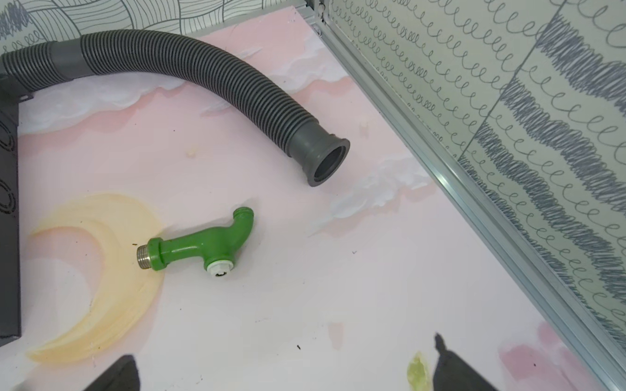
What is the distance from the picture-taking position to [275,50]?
1.419ft

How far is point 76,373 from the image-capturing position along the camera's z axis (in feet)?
0.775

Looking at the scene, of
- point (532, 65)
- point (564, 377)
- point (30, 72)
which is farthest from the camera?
point (30, 72)

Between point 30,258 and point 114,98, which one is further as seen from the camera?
point 114,98

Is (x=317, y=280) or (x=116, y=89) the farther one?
(x=116, y=89)

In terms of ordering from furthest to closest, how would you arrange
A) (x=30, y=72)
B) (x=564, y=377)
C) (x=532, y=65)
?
1. (x=30, y=72)
2. (x=532, y=65)
3. (x=564, y=377)

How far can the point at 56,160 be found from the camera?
1.081 ft

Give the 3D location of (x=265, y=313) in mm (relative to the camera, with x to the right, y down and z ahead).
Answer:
(-42, 95, 269)

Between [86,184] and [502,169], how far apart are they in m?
0.452

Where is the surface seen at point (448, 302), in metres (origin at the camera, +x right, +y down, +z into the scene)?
(0.115, 0.086, 0.283)

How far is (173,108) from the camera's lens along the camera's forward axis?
1.231 feet

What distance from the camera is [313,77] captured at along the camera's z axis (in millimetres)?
410

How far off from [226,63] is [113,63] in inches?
6.18

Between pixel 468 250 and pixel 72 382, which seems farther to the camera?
pixel 468 250

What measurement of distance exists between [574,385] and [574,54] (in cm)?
23.6

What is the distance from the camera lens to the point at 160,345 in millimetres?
250

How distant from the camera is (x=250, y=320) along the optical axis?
0.265 metres

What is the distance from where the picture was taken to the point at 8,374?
0.760 ft

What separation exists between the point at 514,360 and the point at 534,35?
0.812 ft

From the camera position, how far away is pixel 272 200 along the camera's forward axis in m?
0.322

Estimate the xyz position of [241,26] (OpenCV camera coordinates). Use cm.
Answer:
(-10.8, -23.4, 45.5)

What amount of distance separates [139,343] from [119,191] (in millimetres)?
150

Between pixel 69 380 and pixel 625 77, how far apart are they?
0.463 meters
